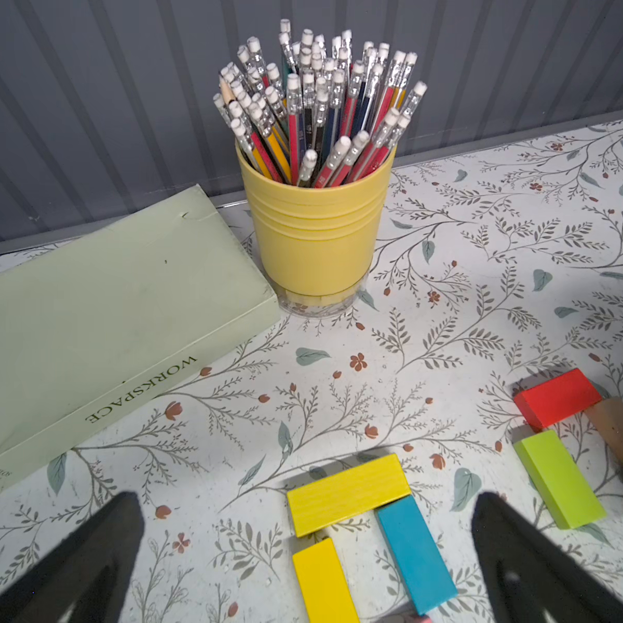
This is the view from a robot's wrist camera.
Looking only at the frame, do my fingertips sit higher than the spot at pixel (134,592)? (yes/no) Yes.
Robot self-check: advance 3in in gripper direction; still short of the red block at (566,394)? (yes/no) Yes.
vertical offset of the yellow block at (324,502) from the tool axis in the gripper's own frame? Down 5.8in.
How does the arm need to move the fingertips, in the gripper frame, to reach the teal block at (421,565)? Right 3.1in, down 6.4in and forward 3.0in.
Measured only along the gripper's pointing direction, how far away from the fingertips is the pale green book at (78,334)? 8.0in.
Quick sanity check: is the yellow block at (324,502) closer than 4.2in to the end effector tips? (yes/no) No.
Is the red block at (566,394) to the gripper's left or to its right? Right.
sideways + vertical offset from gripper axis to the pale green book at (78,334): Left 7.8in and down 2.7in.
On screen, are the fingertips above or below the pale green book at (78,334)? Below.
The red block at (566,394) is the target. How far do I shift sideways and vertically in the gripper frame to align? Right 8.6in and down 4.1in.
